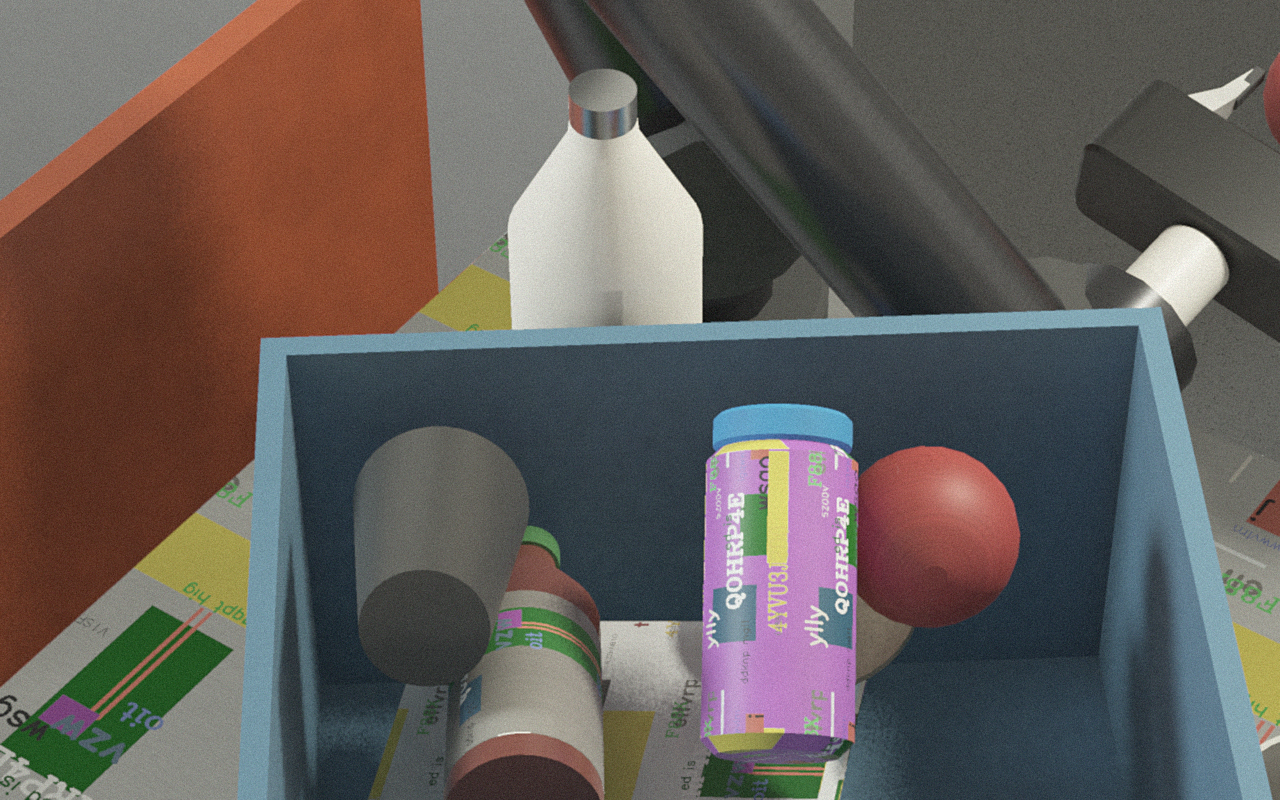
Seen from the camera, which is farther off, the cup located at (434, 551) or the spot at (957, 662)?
The spot at (957, 662)
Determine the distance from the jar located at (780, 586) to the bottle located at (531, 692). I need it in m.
0.11 meters
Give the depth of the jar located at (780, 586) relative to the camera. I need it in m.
1.44 meters
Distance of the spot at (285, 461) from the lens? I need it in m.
1.52 meters
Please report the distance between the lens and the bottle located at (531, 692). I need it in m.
1.45 meters
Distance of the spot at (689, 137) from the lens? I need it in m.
1.72 meters
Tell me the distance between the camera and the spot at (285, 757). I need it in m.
1.46 meters
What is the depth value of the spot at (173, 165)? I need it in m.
1.87 meters
